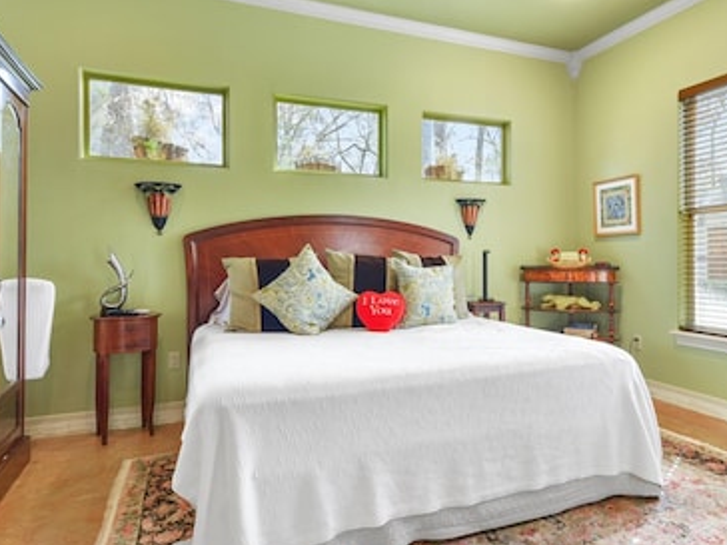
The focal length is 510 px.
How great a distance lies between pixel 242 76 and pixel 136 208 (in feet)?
3.81

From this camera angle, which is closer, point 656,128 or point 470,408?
point 470,408

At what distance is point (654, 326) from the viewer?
3.81 m

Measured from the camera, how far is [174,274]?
3.56 m

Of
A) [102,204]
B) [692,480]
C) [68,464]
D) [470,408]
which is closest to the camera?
[470,408]

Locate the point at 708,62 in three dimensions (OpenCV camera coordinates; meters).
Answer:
(2.40, -1.46, 3.34)

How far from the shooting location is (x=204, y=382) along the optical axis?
1.87 metres

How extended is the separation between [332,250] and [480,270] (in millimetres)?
1400

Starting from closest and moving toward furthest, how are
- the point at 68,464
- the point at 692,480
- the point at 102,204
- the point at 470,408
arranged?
the point at 470,408
the point at 692,480
the point at 68,464
the point at 102,204

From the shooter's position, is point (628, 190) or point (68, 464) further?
point (628, 190)

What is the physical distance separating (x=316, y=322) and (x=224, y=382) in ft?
3.95

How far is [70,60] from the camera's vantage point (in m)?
3.36

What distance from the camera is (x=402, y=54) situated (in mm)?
4045

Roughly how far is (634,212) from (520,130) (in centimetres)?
120

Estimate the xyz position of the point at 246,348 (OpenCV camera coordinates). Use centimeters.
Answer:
(-53, 35, 244)

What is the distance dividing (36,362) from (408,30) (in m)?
3.40

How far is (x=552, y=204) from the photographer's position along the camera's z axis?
4.52 m

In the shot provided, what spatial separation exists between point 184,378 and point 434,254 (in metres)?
2.04

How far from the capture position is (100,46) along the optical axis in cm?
340

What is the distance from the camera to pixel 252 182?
12.1ft

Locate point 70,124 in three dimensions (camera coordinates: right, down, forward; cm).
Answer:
(-180, -92, 335)

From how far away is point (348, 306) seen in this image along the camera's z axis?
125 inches

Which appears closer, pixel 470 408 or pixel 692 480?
pixel 470 408
